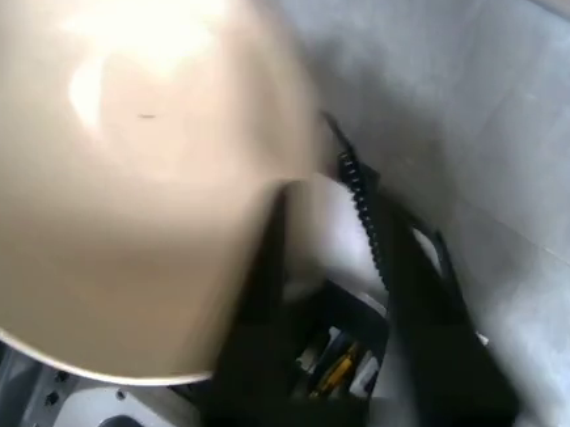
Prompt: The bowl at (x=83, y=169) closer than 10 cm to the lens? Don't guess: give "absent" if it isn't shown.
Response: no

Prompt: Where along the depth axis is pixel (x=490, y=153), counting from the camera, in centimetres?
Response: 61.7 cm

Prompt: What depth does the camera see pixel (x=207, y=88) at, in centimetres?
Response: 16.3 cm

